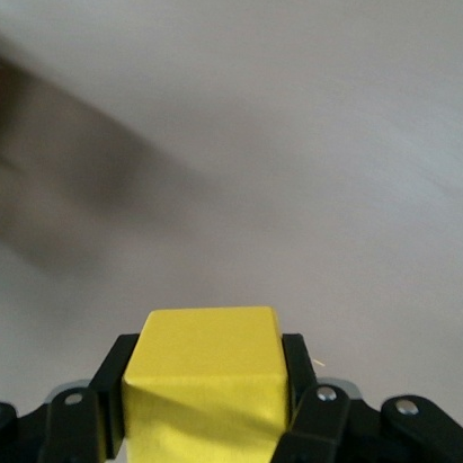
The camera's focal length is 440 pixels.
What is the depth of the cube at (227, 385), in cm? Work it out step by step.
Real size ≈ 4.8 cm
Edge pixels: (123, 385), (287, 385)
Apparent size = 287 − 123 = 164 px
Distance = focal length × real size / apparent size = 440 × 4.8 / 164 = 12.9 cm
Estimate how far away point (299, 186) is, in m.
0.403
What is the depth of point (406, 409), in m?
0.104
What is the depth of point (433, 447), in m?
0.091
